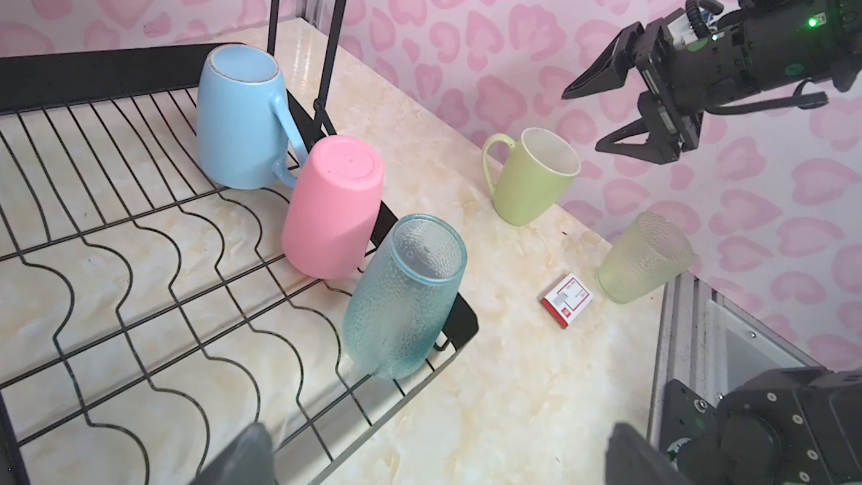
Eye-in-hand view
The small red-and-white box located at x=565, y=299 or the light blue mug: which is farther from the fingertips of the gripper? Return JSON.
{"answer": "small red-and-white box"}
To put the teal tumbler where the light blue mug is, should it go right or left in the photo? Return JSON.
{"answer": "left"}
Compared to the light blue mug, which way vertically is the teal tumbler in the image, down or up? Return JSON.
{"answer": "down"}
Answer farther or closer: relative to the camera, which way must the small red-and-white box located at x=565, y=299 move to reach the teal tumbler? Return JSON.
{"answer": "closer"}
